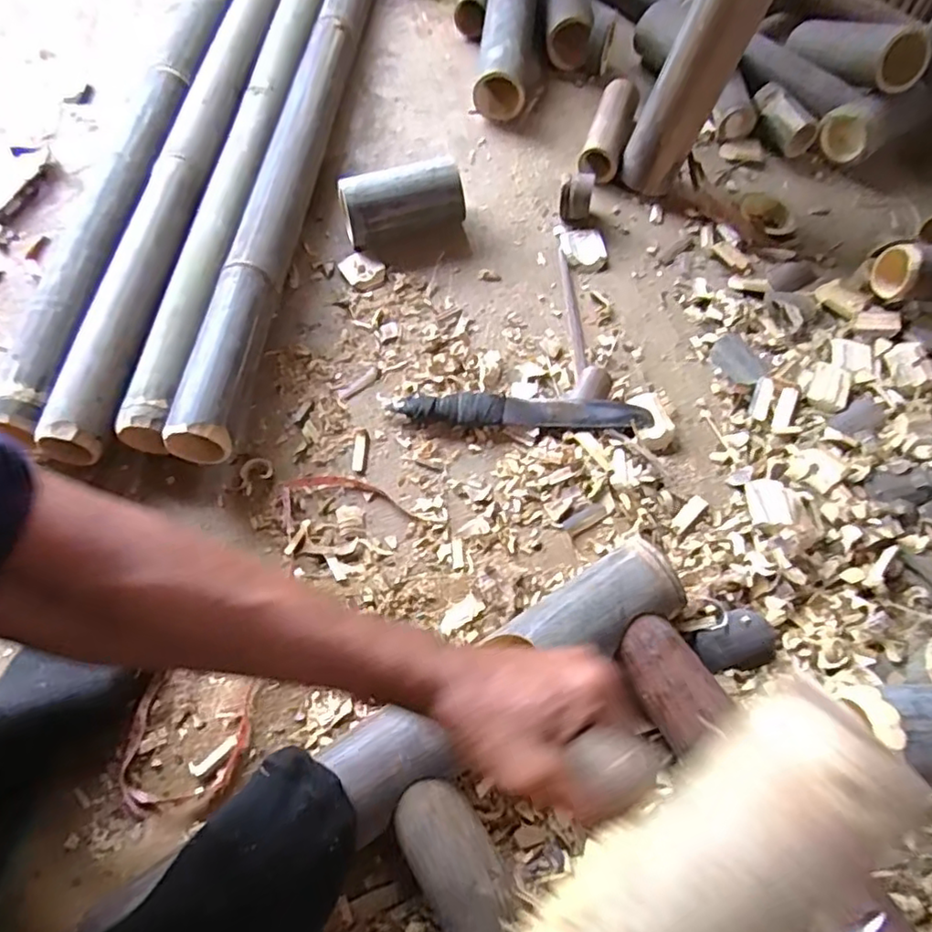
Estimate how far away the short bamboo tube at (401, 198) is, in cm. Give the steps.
Endpoints: (344, 216), (463, 189)
Actual size ≈ 14.9 cm
Apparent size = √((463 - 344)² + (216 - 189)²) = 122 px
Focal length ≈ 620 px
Depth = focal length · actual size / apparent size = 620 · 14.9 / 122 = 75.7 cm
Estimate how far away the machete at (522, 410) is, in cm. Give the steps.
Endpoints: (392, 410), (650, 413)
Actual size ≈ 27.3 cm
Apparent size = √((650 - 392)² + (413 - 410)²) = 258 px
Depth = focal length · actual size / apparent size = 620 · 27.3 / 258 = 65.6 cm
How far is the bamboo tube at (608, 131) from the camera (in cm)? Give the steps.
Endpoints: (630, 80), (595, 183)
Actual size ≈ 14.9 cm
Apparent size = √((630 - 595)² + (183 - 80)²) = 109 px
Depth = focal length · actual size / apparent size = 620 · 14.9 / 109 = 84.8 cm
